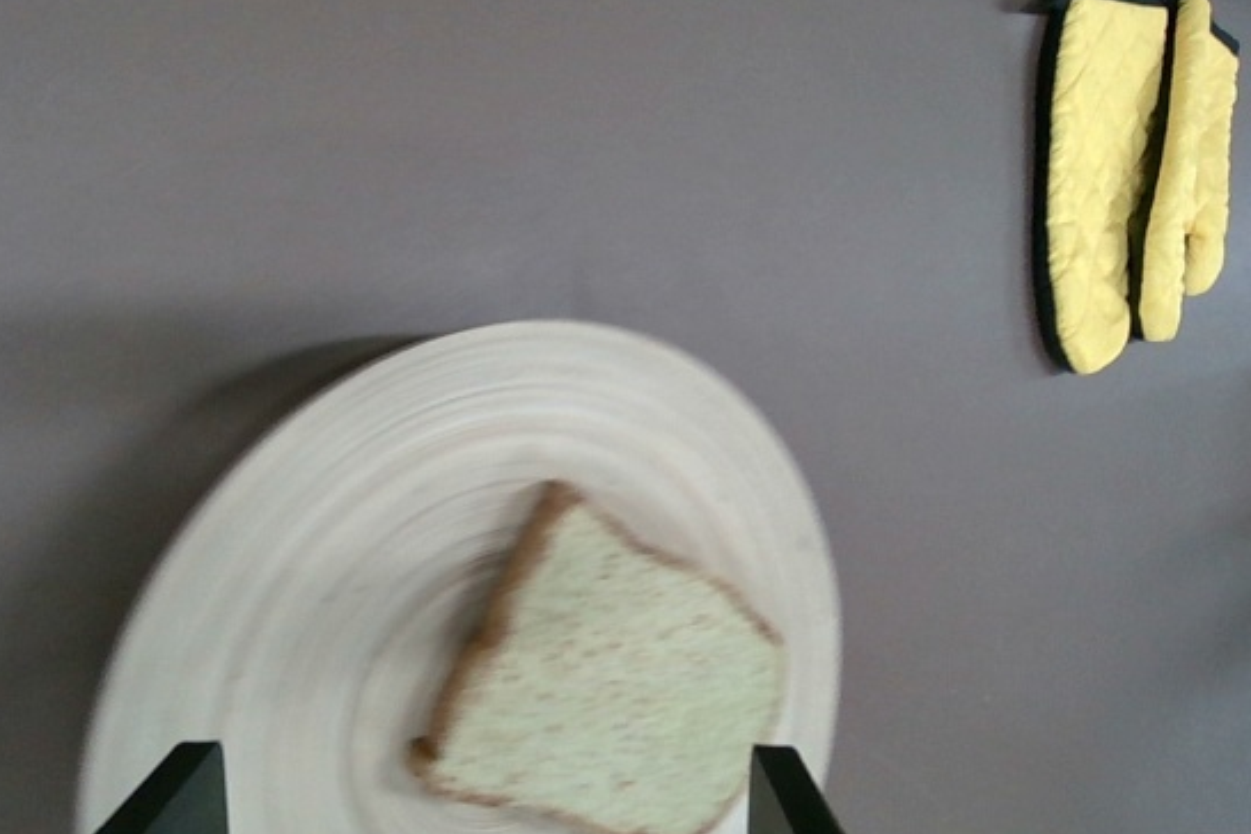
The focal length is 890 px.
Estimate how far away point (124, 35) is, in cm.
25.7
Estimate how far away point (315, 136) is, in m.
0.290
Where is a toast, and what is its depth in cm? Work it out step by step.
Location: (606, 683)
Edge pixels: (553, 814), (681, 562)
Span in the image = sqrt((681 - 553)**2 + (814 - 562)**2) = 283 px
True span ~ 10.6 cm
Distance from the camera = focal length * true span / span in the image = 890 * 10.6 / 283 = 33.3 cm
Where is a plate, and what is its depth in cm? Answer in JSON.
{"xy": [310, 567], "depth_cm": 27.6}
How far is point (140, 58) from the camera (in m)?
0.259
